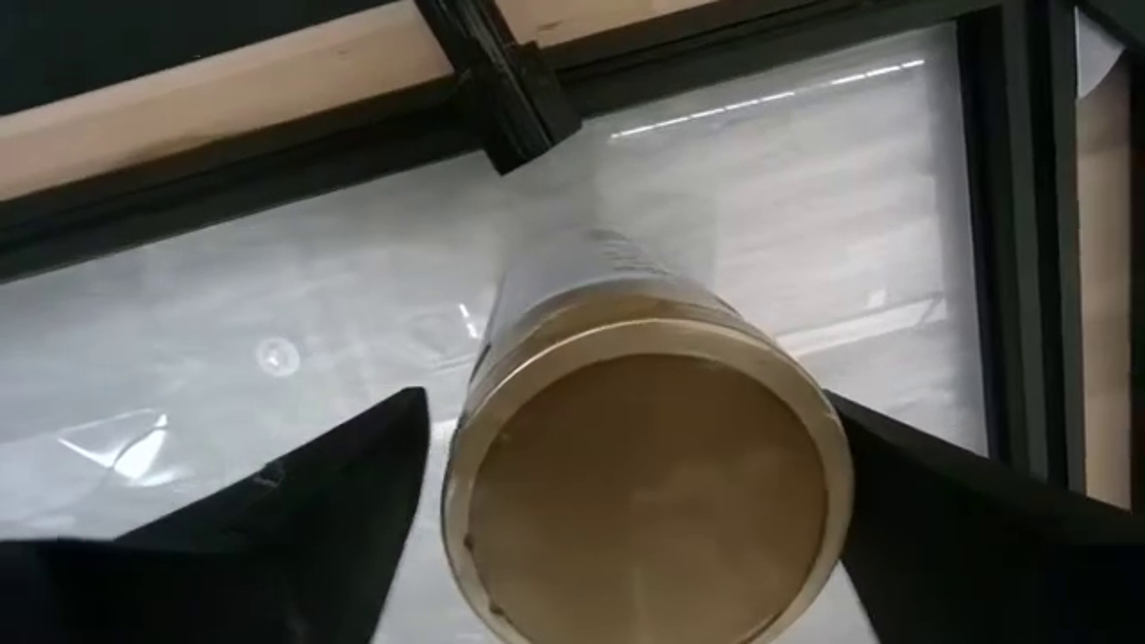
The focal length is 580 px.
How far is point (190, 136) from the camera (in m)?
0.167
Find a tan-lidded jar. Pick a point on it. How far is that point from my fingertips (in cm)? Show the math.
Where the fingertips would meet: pixel (626, 420), depth ≈ 10.9 cm
Tan-lidded jar: pixel (646, 499), depth ≈ 8.0 cm
Ahead = object depth - fingertip depth = 8.0 - 10.9 = -2.9 cm
Right of the fingertips ≈ 0.0 cm
Down from the fingertips ≈ 0.6 cm
Straight-line distance = sqrt(ahead^2 + right^2 + down^2) = sqrt((-2.9)^2 + 0.0^2 + 0.6^2) = 3.0 cm
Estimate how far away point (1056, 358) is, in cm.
18.5
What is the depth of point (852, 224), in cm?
18.7
